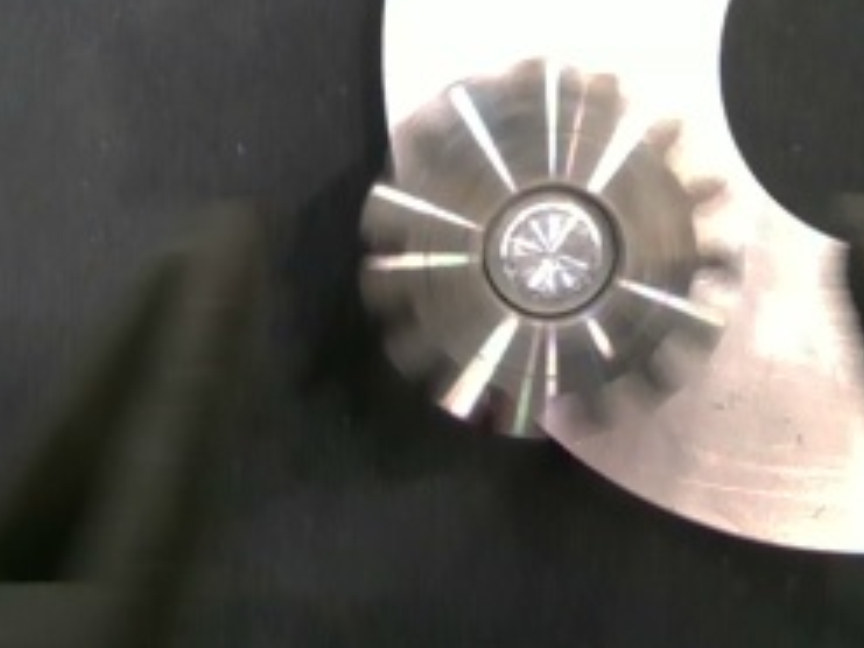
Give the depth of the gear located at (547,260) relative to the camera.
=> 11.5 cm.
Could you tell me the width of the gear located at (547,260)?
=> 3.8 cm.
